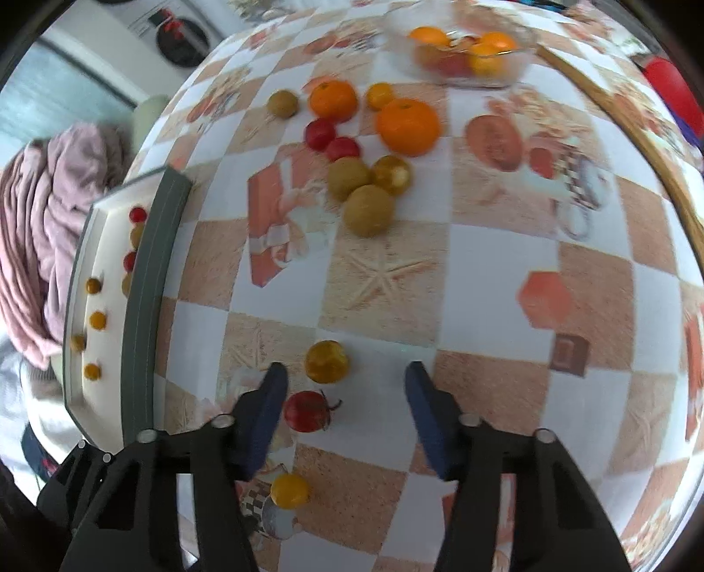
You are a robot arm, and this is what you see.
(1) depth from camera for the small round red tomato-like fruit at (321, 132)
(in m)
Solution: Around 0.152 m.
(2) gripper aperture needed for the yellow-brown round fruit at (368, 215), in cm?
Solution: It's about 2.4 cm across.
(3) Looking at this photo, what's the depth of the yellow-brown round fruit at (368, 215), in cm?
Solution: Roughly 12.7 cm.
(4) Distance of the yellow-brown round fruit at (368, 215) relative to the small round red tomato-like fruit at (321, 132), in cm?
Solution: ~7.8 cm
